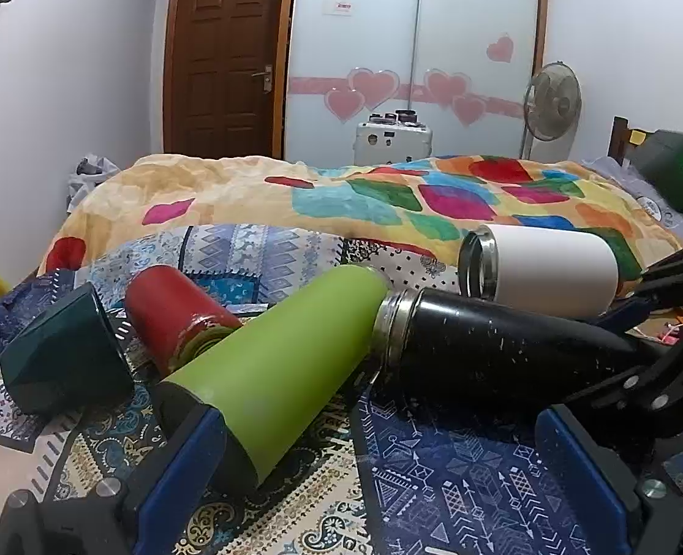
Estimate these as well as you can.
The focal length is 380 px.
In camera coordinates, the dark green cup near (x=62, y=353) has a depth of 17.8 centimeters.
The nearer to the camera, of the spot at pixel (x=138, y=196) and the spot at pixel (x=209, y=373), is the spot at pixel (x=209, y=373).
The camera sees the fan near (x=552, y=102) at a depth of 147.5 centimeters.
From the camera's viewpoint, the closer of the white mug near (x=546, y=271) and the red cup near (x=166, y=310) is the red cup.
